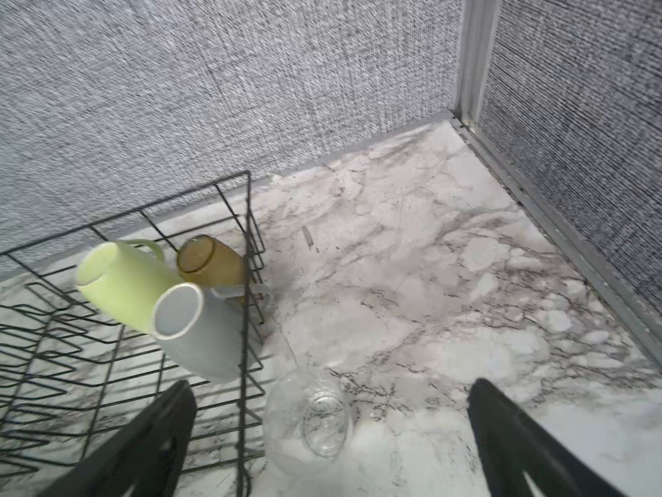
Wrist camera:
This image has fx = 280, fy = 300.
### What's the depth to the spot at pixel <150, 146>?
~485mm.

### Next: the spot at pixel <533, 51> or the spot at pixel <370, 126>, which is closer to the camera?
The spot at pixel <533, 51>.

### How much distance separates the camera from the spot at pixel <135, 172>?
~512mm.

### In this photo, does the spot at pixel <611, 211> lie less than 200mm from the point the shot was taken from? (Y/N)
N.

### What's the distance to the spot at pixel <140, 57> from the camera position?
~389mm.

